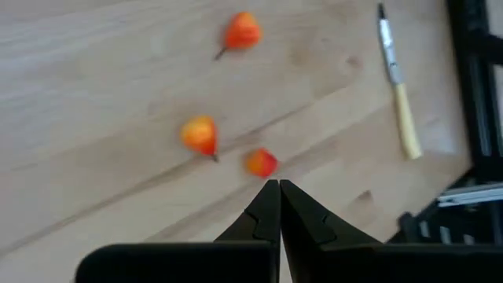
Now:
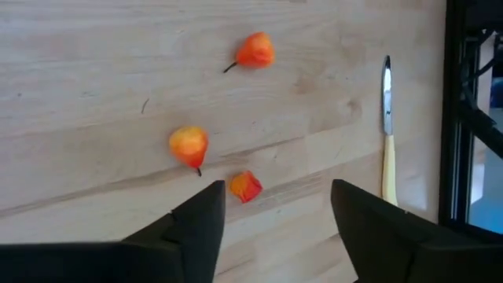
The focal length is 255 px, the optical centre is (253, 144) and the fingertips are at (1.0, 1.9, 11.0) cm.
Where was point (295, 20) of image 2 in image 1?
out of view
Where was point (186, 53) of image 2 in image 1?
[177, 49]
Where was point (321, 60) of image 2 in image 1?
[310, 24]
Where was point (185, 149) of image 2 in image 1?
[197, 139]
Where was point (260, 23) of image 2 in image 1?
[241, 3]
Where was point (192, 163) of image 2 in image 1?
[207, 151]
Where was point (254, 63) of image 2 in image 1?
[243, 43]
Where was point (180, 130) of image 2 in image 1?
[188, 123]
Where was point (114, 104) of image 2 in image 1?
[123, 112]
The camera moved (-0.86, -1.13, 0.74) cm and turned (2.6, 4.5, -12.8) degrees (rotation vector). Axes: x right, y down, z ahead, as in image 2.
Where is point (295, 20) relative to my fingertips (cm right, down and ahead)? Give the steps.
Match in image 1: out of view, so can't triangulate
Estimated depth ≈ 26.2 cm
Right of the camera = (x - centre x) × depth / focal length = (295 - 253) × 26.2 / 255 = 4.3 cm
Down from the camera = (y - centre y) × depth / focal length = (20 - 144) × 26.2 / 255 = -12.7 cm
From the fingertips = (right, down, depth) - fingertips = (4.3, -12.7, 26.2) - (1.0, 1.9, 11.0) = (3.3, -14.6, 15.2) cm
Would closing now pinch that exact spot? no
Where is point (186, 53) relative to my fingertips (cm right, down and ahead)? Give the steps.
Match in image 1: (177, 49)
Lens distortion: small
With the camera's turn undone = (177, 49) rotated by (-2.6, -4.5, 12.8) degrees = (178, 43)
Disparity in y = 43 - 53 = -10 px
Pixels from centre = 43 - 144 = -101 px
Depth = (focal length × move down - pixels from centre × move ahead) / disparity = (255 × (-1.13) - (-101) × 0.74) / (-10) = (-288.15 - (-74.74)) / (-10) = -213.41 / (-10) = 21.3 cm
Right of the camera = (x - centre x) × depth / focal length = (186 - 253) × 21.3 / 255 = -5.6 cm
Down from the camera = (y - centre y) × depth / focal length = (53 - 144) × 21.3 / 255 = -7.6 cm
From the fingertips = (right, down, depth) - fingertips = (-5.6, -7.6, 21.3) - (1.0, 1.9, 11.0) = (-6.6, -9.5, 10.3) cm
Would closing now pinch that exact spot? no
